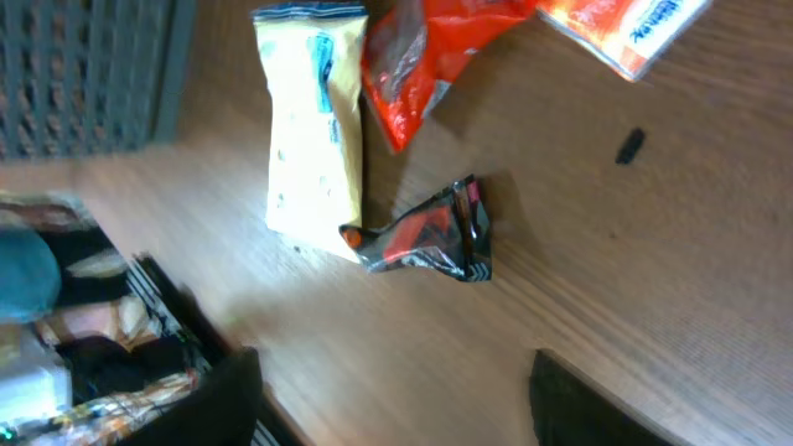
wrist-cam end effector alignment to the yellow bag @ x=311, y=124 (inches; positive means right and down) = -3, +0
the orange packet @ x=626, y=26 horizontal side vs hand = right
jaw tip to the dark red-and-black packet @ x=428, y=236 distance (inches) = 9
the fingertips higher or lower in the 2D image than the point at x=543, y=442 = higher
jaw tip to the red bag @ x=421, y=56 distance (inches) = 9
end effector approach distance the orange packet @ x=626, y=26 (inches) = 7
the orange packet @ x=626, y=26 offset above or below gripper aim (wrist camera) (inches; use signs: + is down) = -3
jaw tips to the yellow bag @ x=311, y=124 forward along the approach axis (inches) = 11
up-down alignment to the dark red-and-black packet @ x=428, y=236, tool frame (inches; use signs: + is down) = +3
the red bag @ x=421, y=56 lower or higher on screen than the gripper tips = higher
